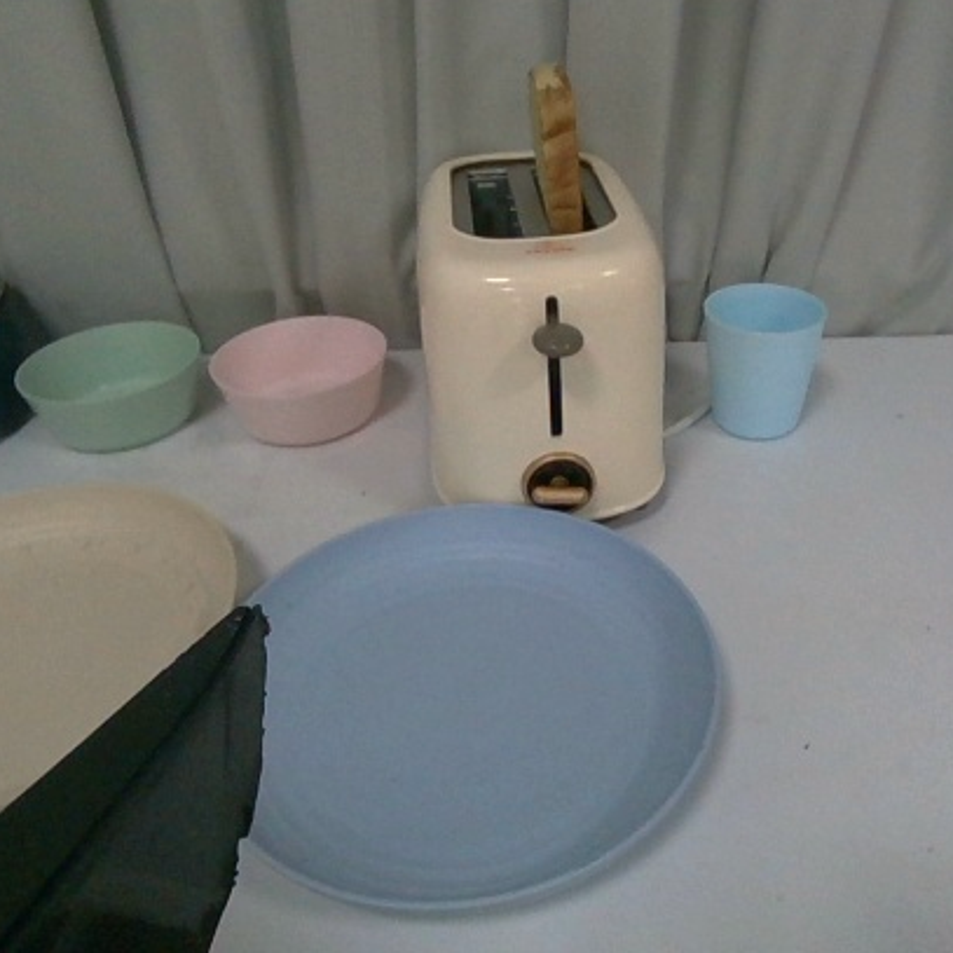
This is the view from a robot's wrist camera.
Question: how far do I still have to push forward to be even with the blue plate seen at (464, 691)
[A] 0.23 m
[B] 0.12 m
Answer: A

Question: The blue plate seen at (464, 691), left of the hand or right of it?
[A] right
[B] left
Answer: B

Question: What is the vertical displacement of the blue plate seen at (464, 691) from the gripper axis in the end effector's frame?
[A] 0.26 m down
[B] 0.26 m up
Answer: A

